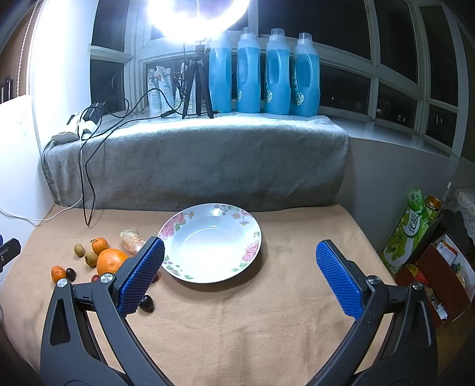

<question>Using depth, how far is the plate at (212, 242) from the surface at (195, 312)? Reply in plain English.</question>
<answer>They're about 5.2 in apart.</answer>
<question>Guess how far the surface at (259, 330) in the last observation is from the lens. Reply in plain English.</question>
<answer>Approximately 7.0 in.</answer>
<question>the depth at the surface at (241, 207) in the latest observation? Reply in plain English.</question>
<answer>Maybe 15.6 in.</answer>
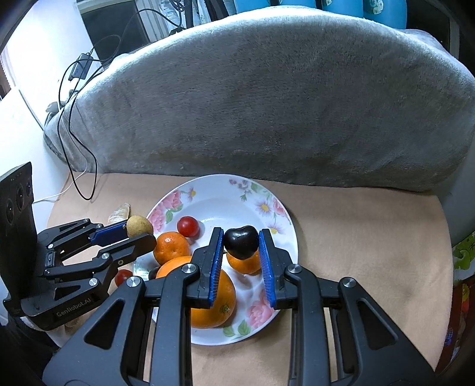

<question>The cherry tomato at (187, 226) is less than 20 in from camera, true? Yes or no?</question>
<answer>Yes</answer>
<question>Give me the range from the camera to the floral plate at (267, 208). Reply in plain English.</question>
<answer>Approximately 6.9 in.</answer>
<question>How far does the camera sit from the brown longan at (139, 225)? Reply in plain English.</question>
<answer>Around 5.5 in.</answer>
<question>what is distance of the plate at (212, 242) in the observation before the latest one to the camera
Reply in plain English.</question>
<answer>Roughly 12.3 in.</answer>
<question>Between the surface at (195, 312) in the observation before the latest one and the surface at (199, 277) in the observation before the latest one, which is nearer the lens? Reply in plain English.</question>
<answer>The nearer one is the surface at (195, 312) in the observation before the latest one.</answer>
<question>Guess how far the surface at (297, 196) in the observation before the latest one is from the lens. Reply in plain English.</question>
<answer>14.9 in.</answer>
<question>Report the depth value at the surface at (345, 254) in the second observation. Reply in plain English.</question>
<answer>Around 5.9 in.</answer>
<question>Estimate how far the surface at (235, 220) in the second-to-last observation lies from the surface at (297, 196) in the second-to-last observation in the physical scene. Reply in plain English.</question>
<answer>They're about 5.7 in apart.</answer>
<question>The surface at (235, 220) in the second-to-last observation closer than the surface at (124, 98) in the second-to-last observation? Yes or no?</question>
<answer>Yes</answer>
